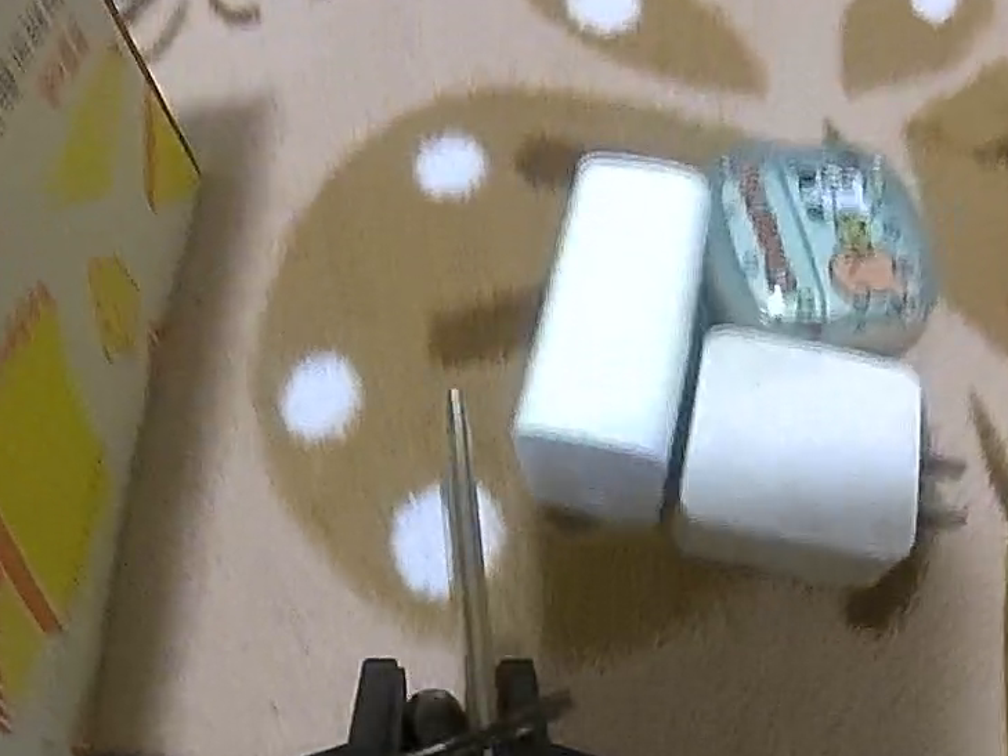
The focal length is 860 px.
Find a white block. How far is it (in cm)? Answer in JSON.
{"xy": [610, 357], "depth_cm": 15.3}
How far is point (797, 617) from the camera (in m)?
0.17
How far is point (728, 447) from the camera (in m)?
0.17
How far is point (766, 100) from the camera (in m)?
0.22
